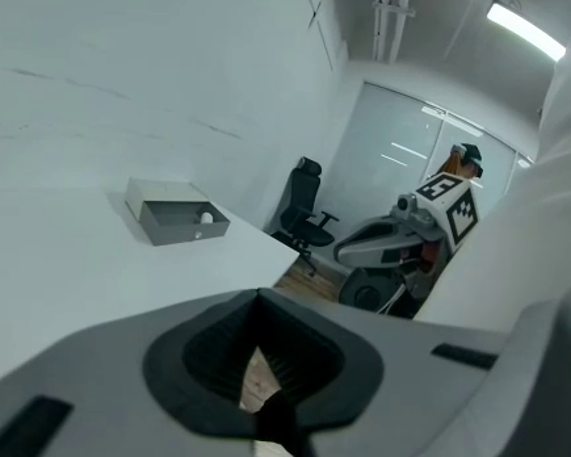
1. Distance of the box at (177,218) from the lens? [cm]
54.3
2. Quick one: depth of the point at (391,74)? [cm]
192.4
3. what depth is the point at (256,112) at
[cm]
100.1
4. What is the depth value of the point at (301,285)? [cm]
214.7
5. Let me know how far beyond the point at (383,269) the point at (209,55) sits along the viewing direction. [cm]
28.7
